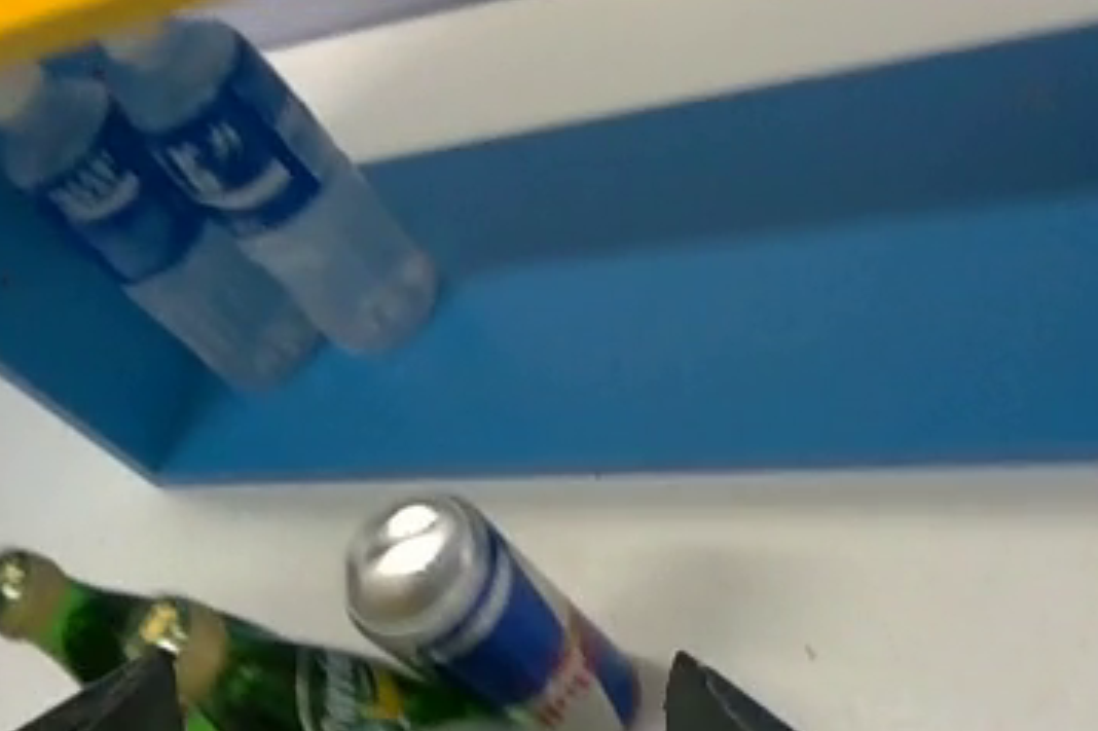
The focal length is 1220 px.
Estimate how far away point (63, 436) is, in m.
0.725
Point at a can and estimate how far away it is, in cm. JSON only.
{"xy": [445, 593], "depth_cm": 36.1}
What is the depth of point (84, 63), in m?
0.514
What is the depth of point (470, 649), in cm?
37.5
